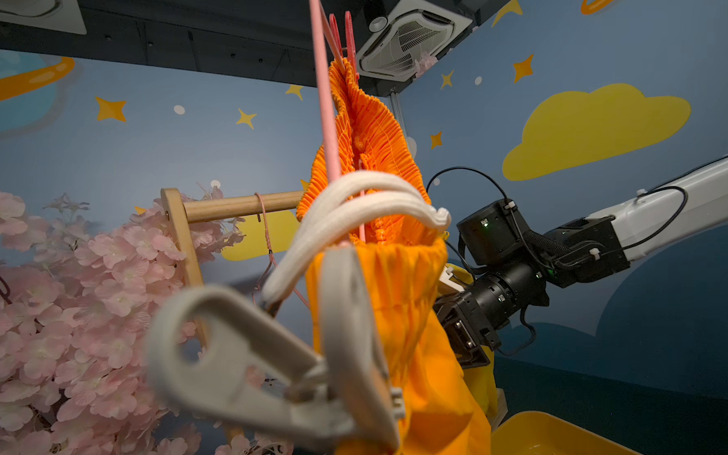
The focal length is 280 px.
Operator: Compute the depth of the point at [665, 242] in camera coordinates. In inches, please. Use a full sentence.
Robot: The camera is separated from the point at [665, 242] by 12.0 in.
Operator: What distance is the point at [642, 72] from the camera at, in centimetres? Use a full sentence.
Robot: The range from the camera to the point at [642, 72] is 58.1 cm.
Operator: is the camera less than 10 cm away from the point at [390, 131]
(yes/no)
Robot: no
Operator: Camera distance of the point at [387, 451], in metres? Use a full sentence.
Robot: The range from the camera to the point at [387, 451] is 0.066 m.
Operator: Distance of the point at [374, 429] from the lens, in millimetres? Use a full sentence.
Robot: Measured from the camera, the point at [374, 429] is 67 mm away.
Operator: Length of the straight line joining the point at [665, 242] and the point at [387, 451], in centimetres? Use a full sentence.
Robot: A string stretched from the point at [665, 242] to the point at [387, 451] would measure 40.5 cm.
